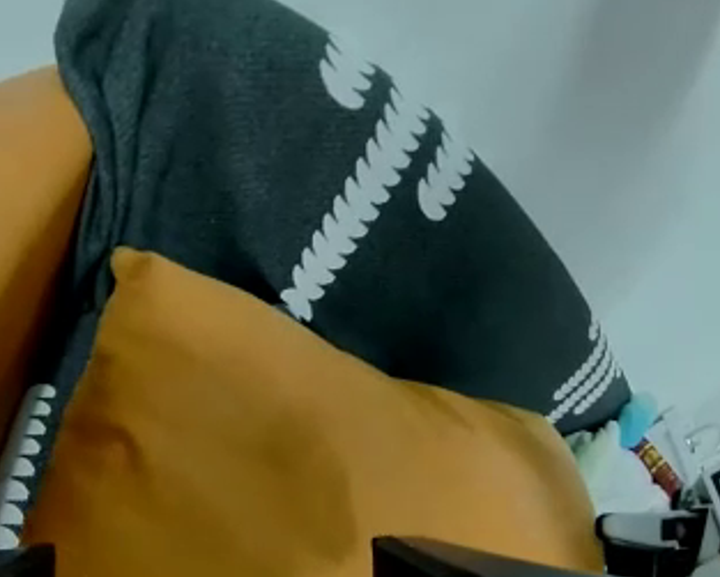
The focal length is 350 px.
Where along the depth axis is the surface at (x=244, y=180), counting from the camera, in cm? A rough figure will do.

27 centimetres.

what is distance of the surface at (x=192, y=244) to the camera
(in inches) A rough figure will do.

10 inches.

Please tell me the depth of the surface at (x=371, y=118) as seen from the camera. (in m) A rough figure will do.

0.30 metres.

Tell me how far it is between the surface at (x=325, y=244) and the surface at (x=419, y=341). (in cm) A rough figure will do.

18 centimetres.

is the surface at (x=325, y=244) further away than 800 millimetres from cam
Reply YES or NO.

NO.

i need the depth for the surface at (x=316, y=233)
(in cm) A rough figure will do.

32 centimetres.

